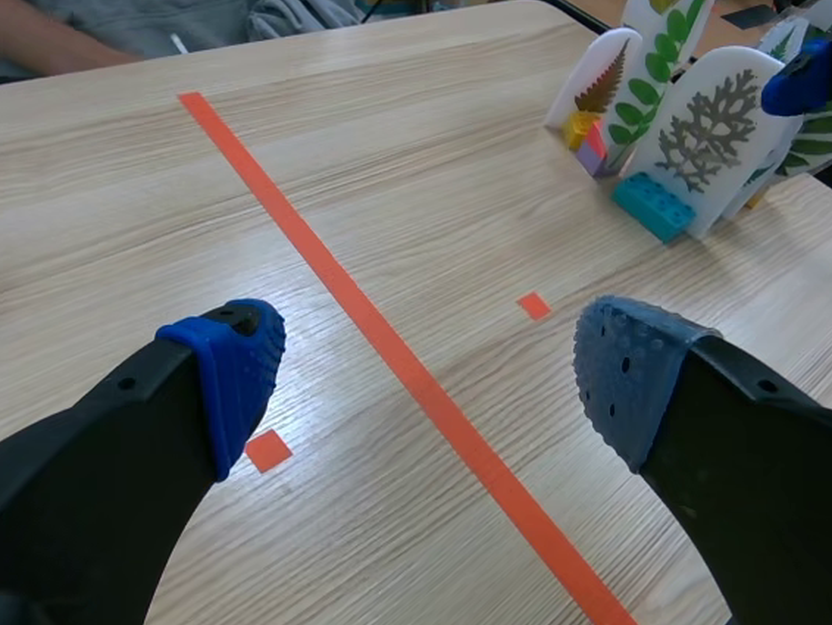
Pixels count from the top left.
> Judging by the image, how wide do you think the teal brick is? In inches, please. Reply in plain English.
1.5 inches, roughly.
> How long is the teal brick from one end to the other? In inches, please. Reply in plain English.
2.8 inches.
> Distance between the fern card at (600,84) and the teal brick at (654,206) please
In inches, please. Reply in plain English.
Close to 5.0 inches.
